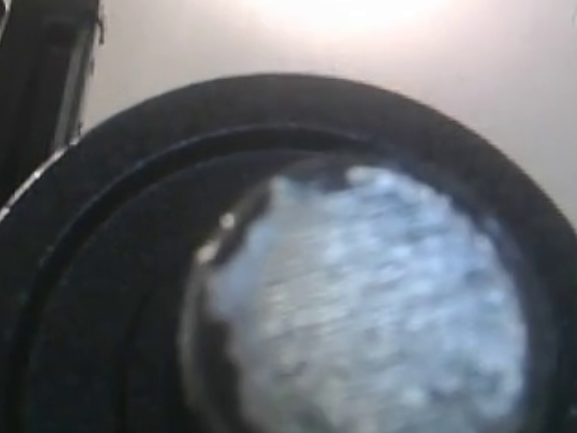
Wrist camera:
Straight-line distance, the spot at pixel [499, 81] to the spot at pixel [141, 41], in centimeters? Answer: About 41.4 centimeters
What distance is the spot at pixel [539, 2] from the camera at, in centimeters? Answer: About 25.7 centimeters
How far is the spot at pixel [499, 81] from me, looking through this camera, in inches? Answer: About 10.5 inches
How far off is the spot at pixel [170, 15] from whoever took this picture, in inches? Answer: About 23.0 inches
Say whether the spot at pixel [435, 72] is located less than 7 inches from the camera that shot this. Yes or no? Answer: No
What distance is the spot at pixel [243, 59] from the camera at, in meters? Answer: About 0.451 meters
